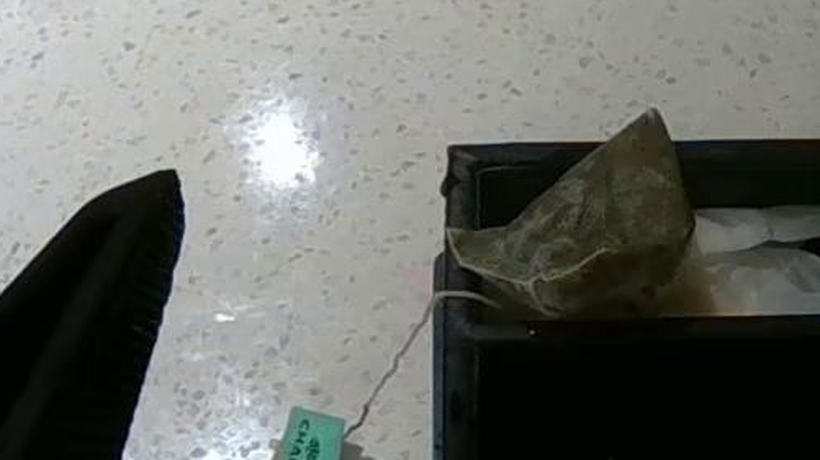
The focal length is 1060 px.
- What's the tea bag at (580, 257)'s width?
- 3.9 centimetres.
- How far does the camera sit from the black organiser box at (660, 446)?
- 24.0 centimetres.
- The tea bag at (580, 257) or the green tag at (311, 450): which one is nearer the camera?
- The tea bag.
